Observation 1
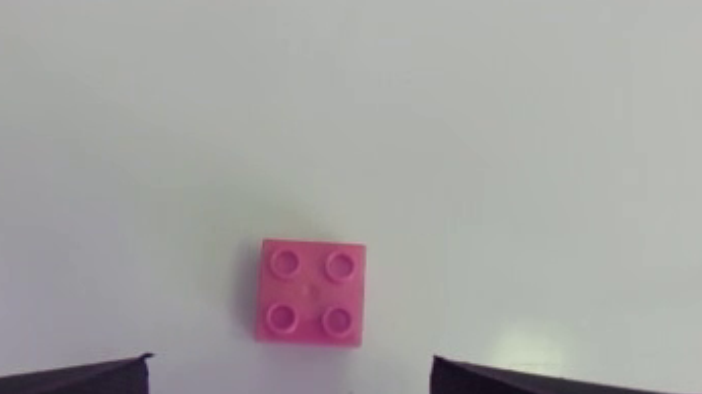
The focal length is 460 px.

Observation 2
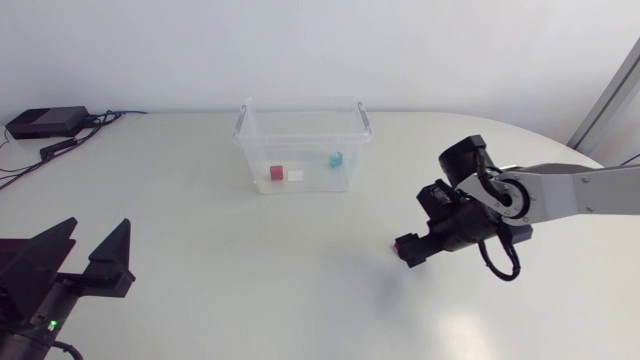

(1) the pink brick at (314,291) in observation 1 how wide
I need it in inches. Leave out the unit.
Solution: 1.3
